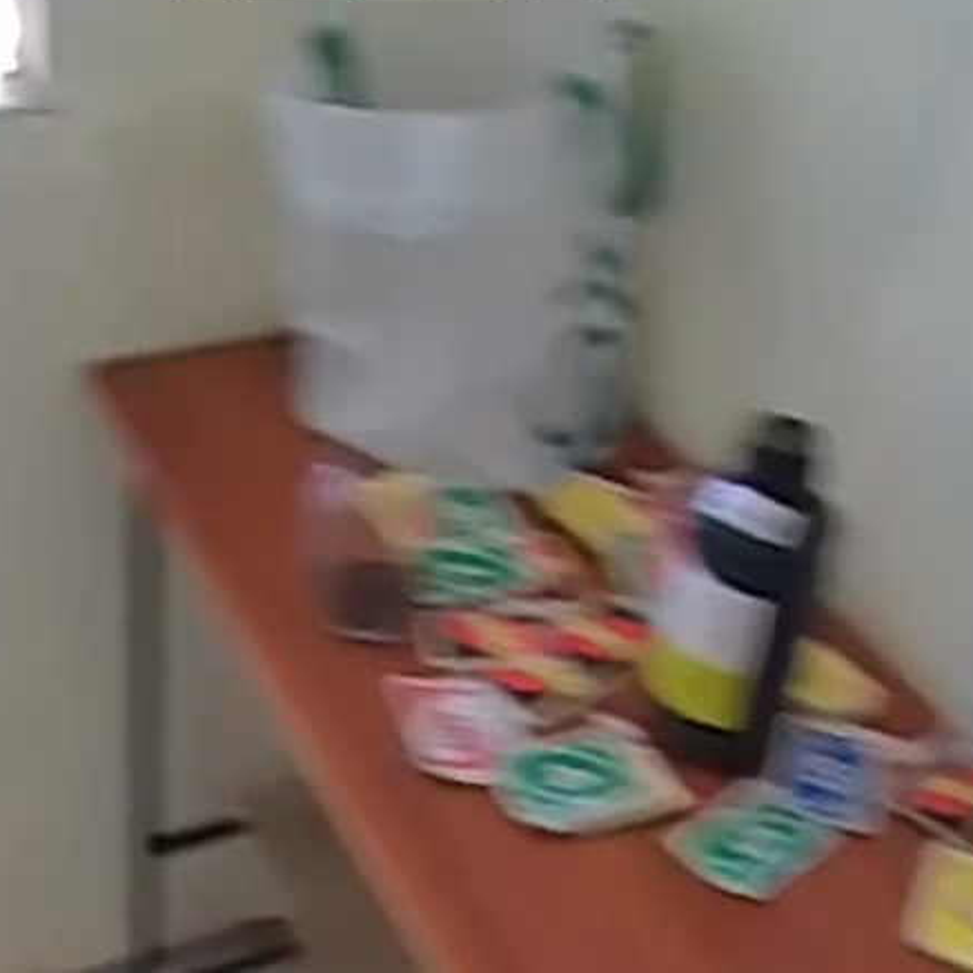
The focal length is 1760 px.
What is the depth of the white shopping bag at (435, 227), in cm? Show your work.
Endpoints: (349, 29), (349, 446)
Actual size ≈ 30.1 cm
Apparent size = 446 - 29 = 417 px
Distance = focal length × actual size / apparent size = 1760 × 30.1 / 417 = 127.0 cm
